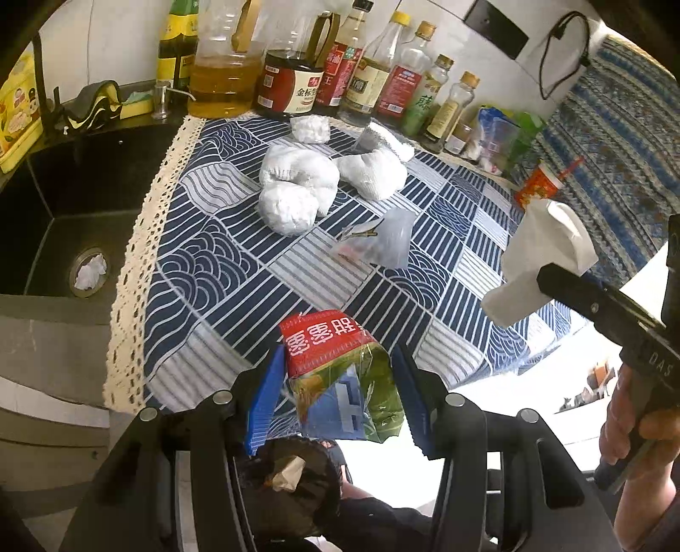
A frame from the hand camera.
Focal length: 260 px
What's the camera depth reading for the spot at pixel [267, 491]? 442 mm
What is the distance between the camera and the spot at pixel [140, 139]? 260 mm
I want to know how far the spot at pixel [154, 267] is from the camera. 179 mm
